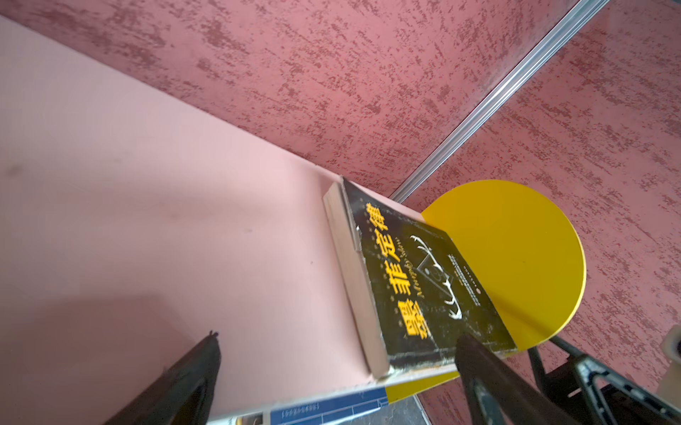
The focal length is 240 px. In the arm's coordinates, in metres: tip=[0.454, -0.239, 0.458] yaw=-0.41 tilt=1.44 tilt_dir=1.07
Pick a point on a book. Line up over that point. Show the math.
Book: pixel (419, 300)
Where the gripper would land: (285, 387)
Offset right in the picture: about 0.096 m
Offset up in the picture: about 0.070 m
Picture right, in the arm's axes = (cos(yaw), sin(yaw)) = (cos(-0.41), sin(-0.41)) = (0.917, -0.399)
Picture up, in the arm's axes = (-sin(yaw), cos(yaw)) = (0.399, 0.917)
Move = offset right * picture right + offset up * picture up = 0.096 * (0.917, -0.399) + 0.070 * (0.399, 0.917) = (0.116, 0.026) m
Target = tip + move = (0.454, -0.239) + (0.116, 0.026) = (0.570, -0.213) m
Distance to move = sqrt(0.116^2 + 0.026^2) = 0.119 m
Lined up to begin with (within 0.02 m)? 0.119 >= 0.02, so no
